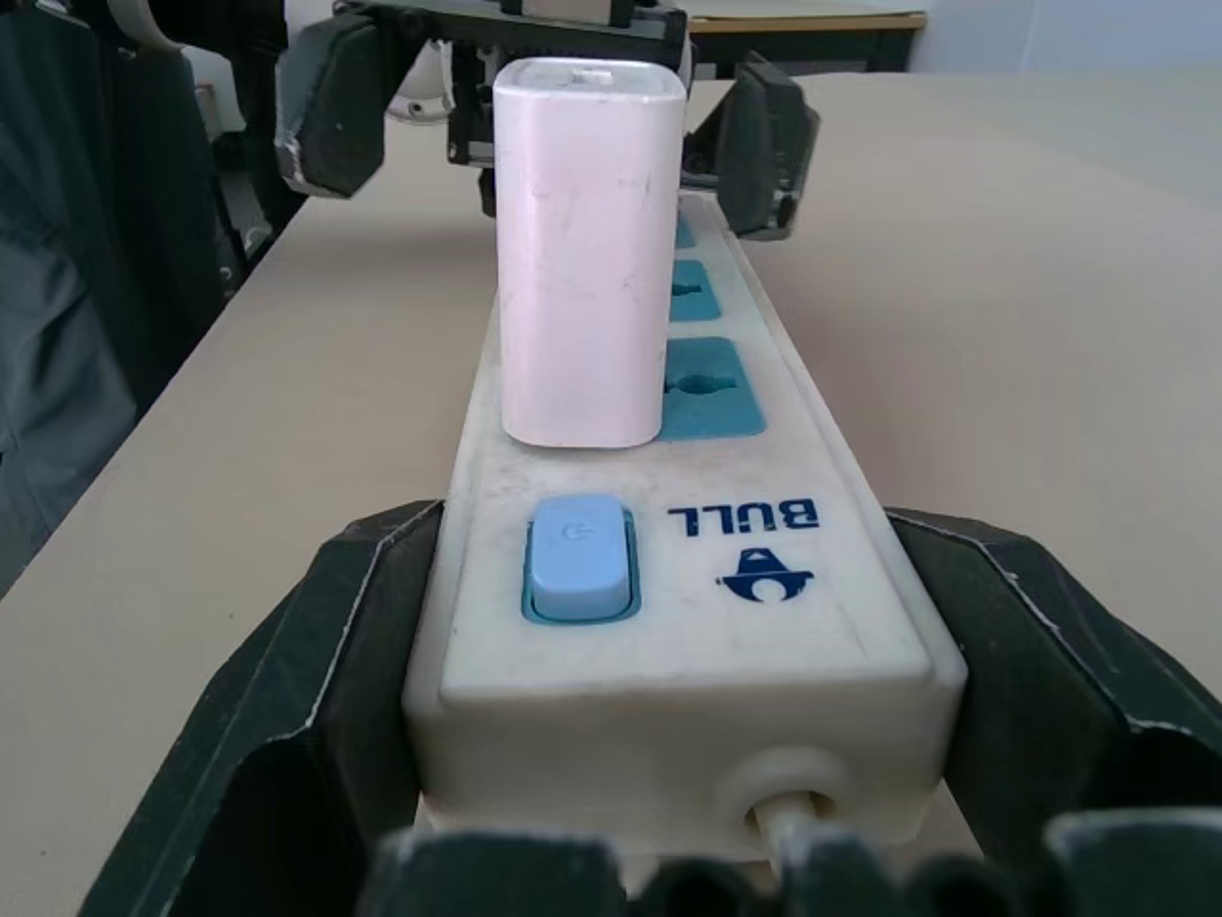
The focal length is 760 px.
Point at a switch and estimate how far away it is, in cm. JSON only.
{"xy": [579, 568], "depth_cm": 7.9}
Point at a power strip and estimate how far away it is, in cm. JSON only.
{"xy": [770, 658], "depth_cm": 7.3}
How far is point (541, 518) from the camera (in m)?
0.086
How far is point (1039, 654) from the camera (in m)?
0.064
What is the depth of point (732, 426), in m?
0.107
